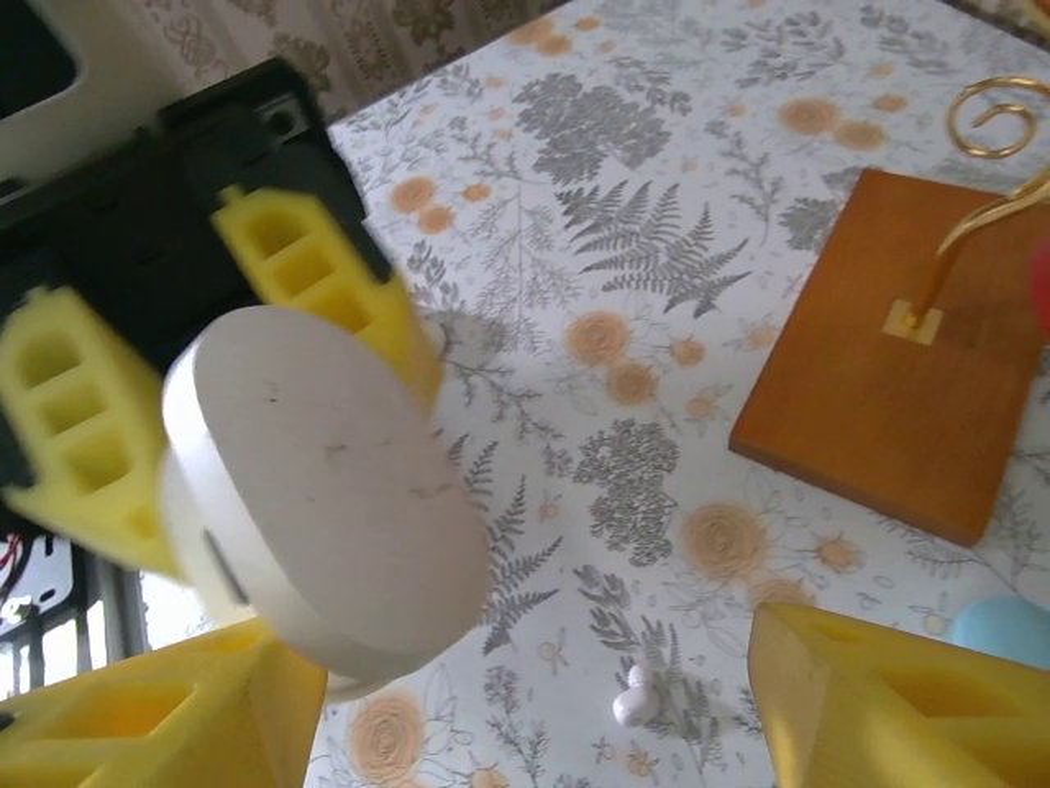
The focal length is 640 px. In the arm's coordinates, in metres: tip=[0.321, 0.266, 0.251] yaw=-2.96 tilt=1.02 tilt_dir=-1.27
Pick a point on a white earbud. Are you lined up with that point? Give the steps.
White earbud: at (635, 705)
Spot straight below the gripper: (637, 745)
Gap right in the image ≈ 0.002 m
Gap up in the image ≈ 0.015 m
Image right, in the arm's axes = (cos(yaw), sin(yaw)) = (cos(-2.96), sin(-2.96)) = (-0.984, -0.181)
Image up, in the arm's axes = (-sin(yaw), cos(yaw)) = (0.181, -0.984)
Move = gap right × image right + gap up × image up = 0.002 × (-0.984, -0.181) + 0.015 × (0.181, -0.984) = (0.001, -0.015) m
Target = tip + move = (0.321, 0.266) + (0.001, -0.015) = (0.322, 0.251) m
Distance to move = √(0.001² + (-0.015)²) = 0.015 m
Lined up (within 0.02 m)? 0.015 < 0.02, so yes
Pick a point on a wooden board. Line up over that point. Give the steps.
Wooden board: at (898, 426)
Spot straight below the gripper: (637, 745)
Gap right in the image ≈ 0.145 m
Gap up in the image ≈ 0.135 m
Image right, in the arm's axes = (cos(yaw), sin(yaw)) = (cos(-2.96), sin(-2.96)) = (-0.984, -0.181)
Image up, in the arm's axes = (-sin(yaw), cos(yaw)) = (0.181, -0.984)
Move = gap right × image right + gap up × image up = 0.145 × (-0.984, -0.181) + 0.135 × (0.181, -0.984) = (-0.118, -0.159) m
Target = tip + move = (0.321, 0.266) + (-0.118, -0.159) = (0.203, 0.107) m
Distance to move = √((-0.118)² + (-0.159)²) = 0.198 m
Already lined up (within 0.02 m)? 0.198 ≥ 0.02, so no
